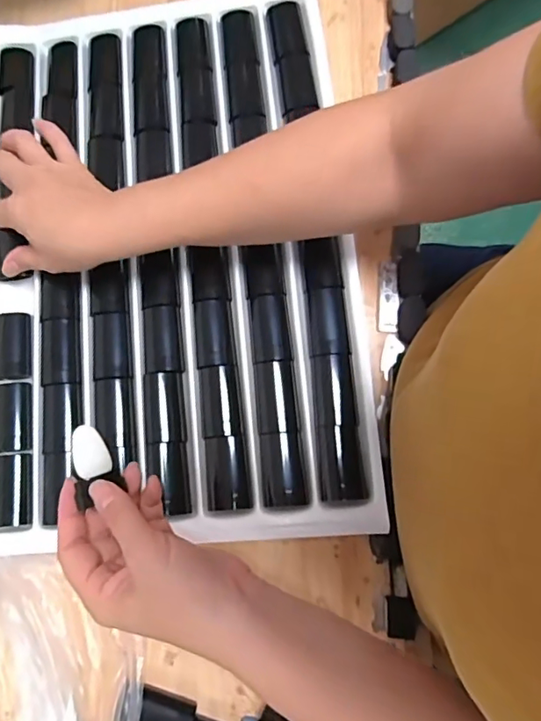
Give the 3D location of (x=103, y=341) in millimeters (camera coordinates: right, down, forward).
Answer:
(-145, -17, 437)

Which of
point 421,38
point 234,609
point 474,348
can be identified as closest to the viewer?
point 474,348

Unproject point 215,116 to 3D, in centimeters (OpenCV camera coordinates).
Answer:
(-5.3, -22.8, 48.0)

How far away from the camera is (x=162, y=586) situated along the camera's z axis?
0.922 ft

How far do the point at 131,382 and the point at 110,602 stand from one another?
18.2 cm

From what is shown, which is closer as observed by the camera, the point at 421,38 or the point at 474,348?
the point at 474,348

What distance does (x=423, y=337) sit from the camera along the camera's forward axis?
1.265ft

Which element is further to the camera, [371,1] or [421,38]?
[421,38]

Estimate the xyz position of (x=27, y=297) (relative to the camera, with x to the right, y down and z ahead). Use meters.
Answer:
(-0.221, -0.058, 0.456)

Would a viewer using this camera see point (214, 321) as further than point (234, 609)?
Yes

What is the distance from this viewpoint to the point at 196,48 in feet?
1.625

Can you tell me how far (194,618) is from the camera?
28.0cm

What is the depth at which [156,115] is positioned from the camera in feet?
1.561

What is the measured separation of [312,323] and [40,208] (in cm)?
23.1

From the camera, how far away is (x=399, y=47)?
48.2 centimetres

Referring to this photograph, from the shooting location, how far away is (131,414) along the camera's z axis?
1.394 feet

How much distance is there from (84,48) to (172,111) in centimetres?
12.6

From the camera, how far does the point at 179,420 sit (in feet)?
1.405

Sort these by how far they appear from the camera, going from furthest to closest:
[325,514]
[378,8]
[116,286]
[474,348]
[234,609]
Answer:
[378,8], [116,286], [325,514], [234,609], [474,348]

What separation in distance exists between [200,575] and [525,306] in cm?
21.1

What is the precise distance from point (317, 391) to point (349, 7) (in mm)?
383

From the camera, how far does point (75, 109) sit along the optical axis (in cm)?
49.3

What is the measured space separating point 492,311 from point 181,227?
0.226m
